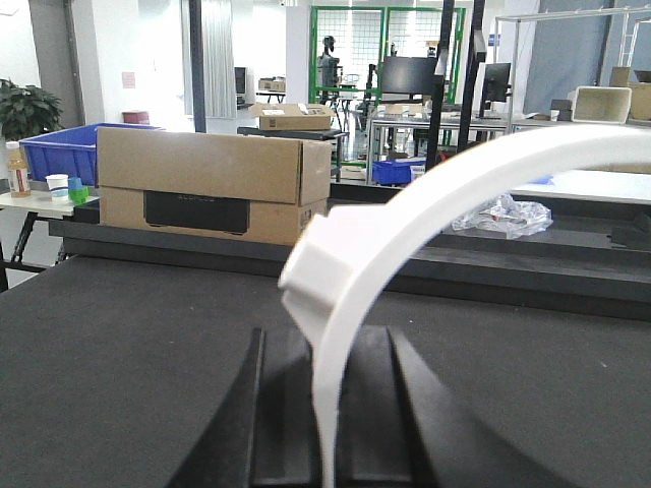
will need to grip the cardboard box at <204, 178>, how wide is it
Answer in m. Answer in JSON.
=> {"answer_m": 0.216}
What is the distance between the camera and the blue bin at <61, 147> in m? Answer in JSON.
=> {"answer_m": 1.704}
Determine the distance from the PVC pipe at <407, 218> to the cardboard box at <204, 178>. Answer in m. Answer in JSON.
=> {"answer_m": 0.989}
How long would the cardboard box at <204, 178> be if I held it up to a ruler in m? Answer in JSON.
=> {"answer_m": 0.502}
